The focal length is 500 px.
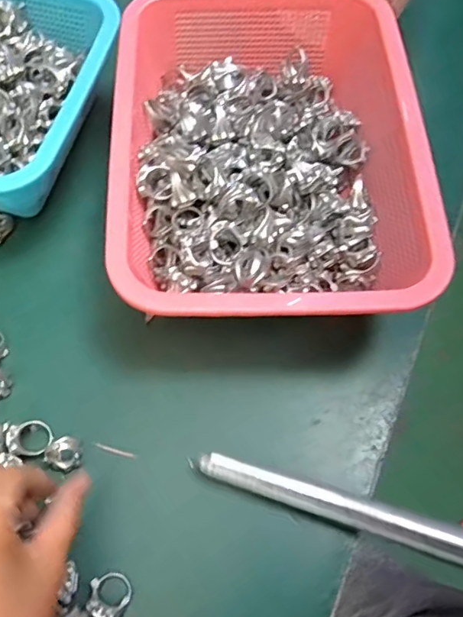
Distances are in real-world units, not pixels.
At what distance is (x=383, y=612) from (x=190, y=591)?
0.573 feet

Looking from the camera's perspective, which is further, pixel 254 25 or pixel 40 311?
pixel 254 25

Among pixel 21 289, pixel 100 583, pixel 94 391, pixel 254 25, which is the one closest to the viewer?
pixel 100 583

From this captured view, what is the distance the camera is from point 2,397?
0.308 metres

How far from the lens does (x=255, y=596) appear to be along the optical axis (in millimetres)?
275

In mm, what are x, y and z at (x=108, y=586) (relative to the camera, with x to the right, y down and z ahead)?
(-68, 155, 267)

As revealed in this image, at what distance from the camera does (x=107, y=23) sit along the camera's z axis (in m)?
0.362

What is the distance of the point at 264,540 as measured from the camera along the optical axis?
28.7 centimetres

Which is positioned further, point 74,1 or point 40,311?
point 74,1

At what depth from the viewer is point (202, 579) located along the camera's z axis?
10.86 inches

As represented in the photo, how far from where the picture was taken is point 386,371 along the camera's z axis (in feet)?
1.115

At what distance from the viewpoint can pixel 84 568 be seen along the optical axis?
270mm

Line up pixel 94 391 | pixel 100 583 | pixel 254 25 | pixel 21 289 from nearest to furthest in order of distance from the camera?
pixel 100 583 < pixel 94 391 < pixel 21 289 < pixel 254 25

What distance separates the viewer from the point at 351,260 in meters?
0.336

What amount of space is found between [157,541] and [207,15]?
0.386m

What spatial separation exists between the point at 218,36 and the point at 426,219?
238mm

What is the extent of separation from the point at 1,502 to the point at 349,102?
36.8 cm

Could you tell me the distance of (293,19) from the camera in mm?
414

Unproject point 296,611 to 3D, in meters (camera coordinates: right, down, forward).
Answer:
(0.035, 0.166, 0.273)

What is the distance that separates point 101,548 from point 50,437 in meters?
0.073

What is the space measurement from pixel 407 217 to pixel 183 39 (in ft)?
0.757

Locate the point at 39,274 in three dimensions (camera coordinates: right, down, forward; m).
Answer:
(-0.139, -0.024, 0.351)

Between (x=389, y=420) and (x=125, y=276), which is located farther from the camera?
(x=389, y=420)
